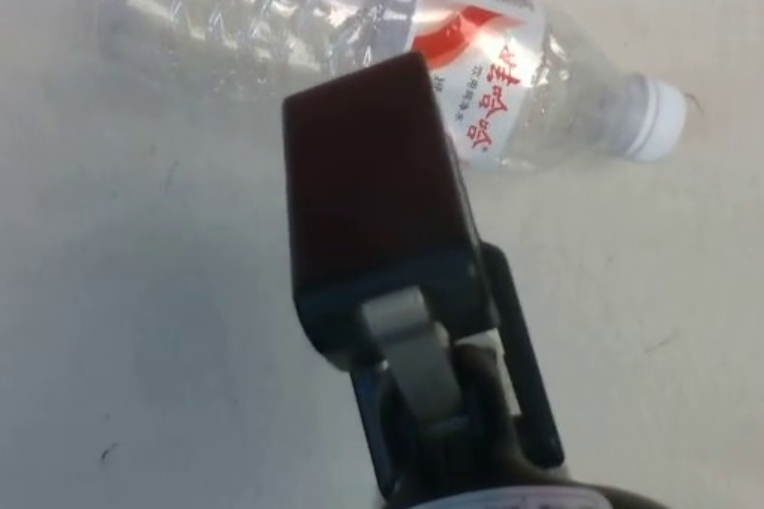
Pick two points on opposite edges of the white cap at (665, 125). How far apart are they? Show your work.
Physical size ≈ 1.7 cm
Edges: (642, 119), (681, 130)
Size in pixels = √((681 − 642)² + (130 − 119)²) = 41 px
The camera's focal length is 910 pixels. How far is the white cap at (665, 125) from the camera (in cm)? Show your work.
Distance from the camera = focal length × physical size ÷ size in pixels = 910 × 1.7 ÷ 41 = 37.7 cm
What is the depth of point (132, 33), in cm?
31.0
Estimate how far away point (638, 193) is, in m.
0.423
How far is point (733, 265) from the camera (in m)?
0.449
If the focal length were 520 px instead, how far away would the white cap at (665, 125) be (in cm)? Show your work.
Distance from the camera = focal length × physical size ÷ size in pixels = 520 × 1.7 ÷ 41 = 21.6 cm
